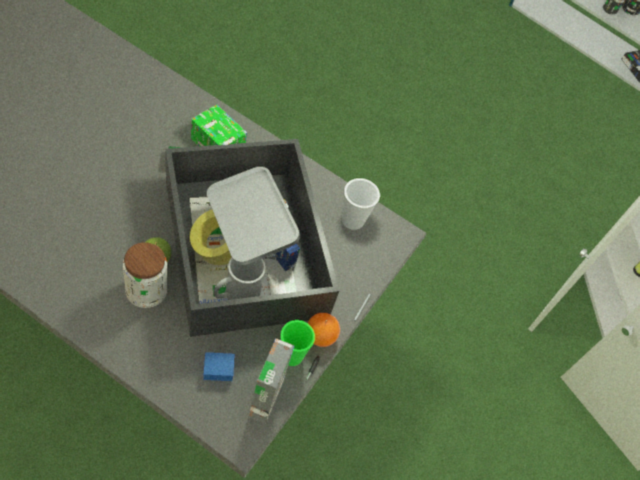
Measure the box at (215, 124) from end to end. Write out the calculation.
Actual span ≈ 10.6 cm
Opposite edges: (191, 127), (236, 123)
Span in the image = √((236 − 191)² + (127 − 123)²) = 45 px
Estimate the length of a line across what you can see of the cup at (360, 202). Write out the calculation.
Actual span ≈ 11.4 cm
Opposite edges: (357, 228), (363, 179)
Span in the image = √((363 − 357)² + (228 − 179)²) = 49 px
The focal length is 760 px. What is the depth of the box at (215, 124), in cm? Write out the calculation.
Distance from the camera = focal length × actual span / span in the image = 760 × 10.6 / 45 = 179.0 cm
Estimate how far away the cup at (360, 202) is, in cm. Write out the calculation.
Distance from the camera = focal length × actual span / span in the image = 760 × 11.4 / 49 = 176.8 cm
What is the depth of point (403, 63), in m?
2.99
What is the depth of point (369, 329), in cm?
232.7
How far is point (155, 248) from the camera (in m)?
1.51
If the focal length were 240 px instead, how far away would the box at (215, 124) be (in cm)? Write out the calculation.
Distance from the camera = focal length × actual span / span in the image = 240 × 10.6 / 45 = 56.5 cm
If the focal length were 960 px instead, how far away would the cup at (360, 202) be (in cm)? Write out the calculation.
Distance from the camera = focal length × actual span / span in the image = 960 × 11.4 / 49 = 223.3 cm
